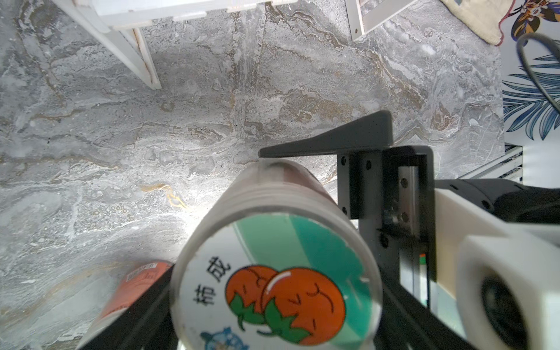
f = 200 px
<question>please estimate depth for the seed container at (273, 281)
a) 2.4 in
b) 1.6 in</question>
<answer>a</answer>
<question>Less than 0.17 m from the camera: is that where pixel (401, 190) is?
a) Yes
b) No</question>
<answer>a</answer>
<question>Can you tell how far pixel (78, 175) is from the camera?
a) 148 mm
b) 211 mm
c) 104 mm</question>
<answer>b</answer>
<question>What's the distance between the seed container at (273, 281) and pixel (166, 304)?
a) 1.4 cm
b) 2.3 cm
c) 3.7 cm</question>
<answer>c</answer>
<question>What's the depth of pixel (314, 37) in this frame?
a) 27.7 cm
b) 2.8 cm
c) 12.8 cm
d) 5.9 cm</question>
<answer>a</answer>
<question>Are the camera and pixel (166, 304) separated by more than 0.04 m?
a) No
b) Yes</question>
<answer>b</answer>
